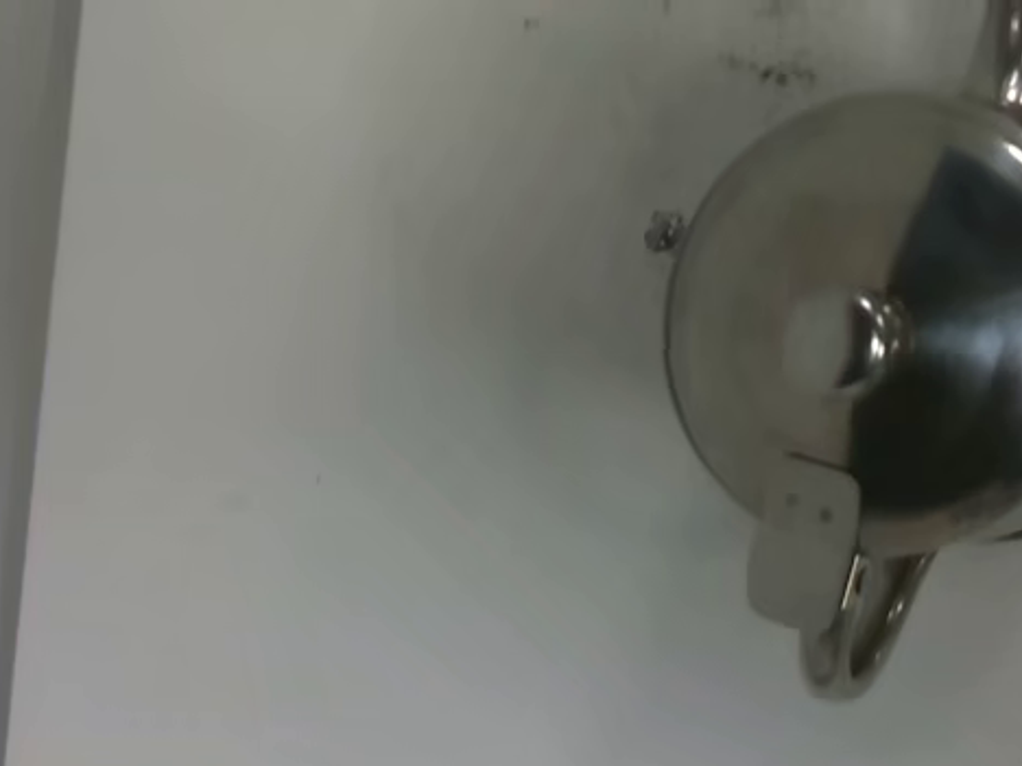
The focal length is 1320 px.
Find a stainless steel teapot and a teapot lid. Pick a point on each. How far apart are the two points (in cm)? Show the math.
Stainless steel teapot: at (946, 304), depth ≈ 20.8 cm
Teapot lid: at (889, 300), depth ≈ 20.9 cm
Difference across the image ≈ 0.9 cm
Depth difference = 20.9 - 20.8 = 0.1 cm
Distance = √(difference across the image² + depth difference²) = √(0.9² + 0.1²) = 0.9 cm
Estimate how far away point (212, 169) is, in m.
0.402
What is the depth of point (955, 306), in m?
0.208
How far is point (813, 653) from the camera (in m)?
0.254
